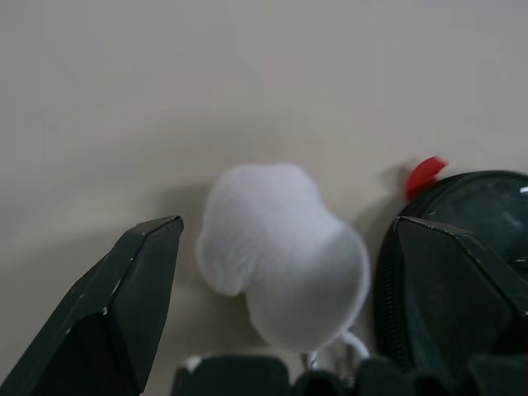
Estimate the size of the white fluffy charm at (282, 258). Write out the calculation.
Real span ≈ 6.5 cm
Edges: (281, 345), (285, 164)
Span in pixels = √((285 - 281)² + (345 - 164)²) = 181 px
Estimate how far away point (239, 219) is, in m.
0.107
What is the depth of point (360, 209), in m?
0.157
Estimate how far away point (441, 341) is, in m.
0.077
